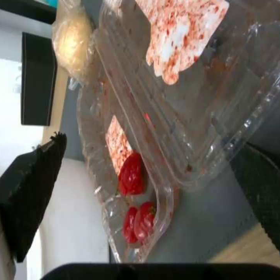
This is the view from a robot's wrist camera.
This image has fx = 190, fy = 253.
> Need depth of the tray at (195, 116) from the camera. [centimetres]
about 14.7cm
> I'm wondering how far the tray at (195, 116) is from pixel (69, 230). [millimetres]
about 179mm
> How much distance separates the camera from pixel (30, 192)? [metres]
about 0.082m
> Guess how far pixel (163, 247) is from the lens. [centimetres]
about 17.8cm
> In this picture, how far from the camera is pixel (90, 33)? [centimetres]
about 29.6cm
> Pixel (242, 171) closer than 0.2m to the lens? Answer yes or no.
yes
